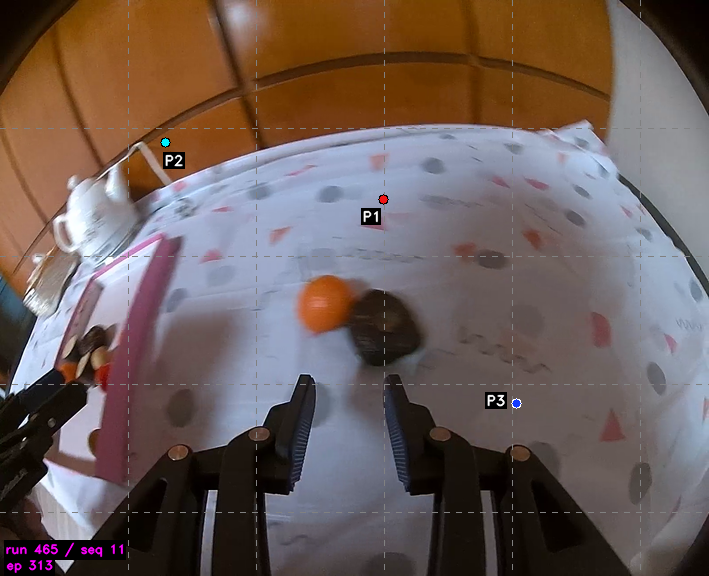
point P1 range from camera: 30 cm
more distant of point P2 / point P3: point P2
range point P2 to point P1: 44 cm
